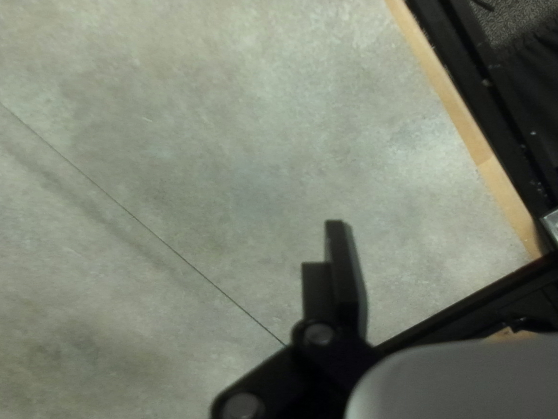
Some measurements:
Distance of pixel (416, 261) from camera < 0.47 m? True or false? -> true
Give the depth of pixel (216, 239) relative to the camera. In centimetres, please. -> 28.4 cm
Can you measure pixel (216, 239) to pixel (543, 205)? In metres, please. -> 0.184 m
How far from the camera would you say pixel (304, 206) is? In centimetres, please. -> 27.2 cm
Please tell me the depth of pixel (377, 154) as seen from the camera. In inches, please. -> 10.0 in
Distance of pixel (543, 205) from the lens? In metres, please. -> 0.274 m
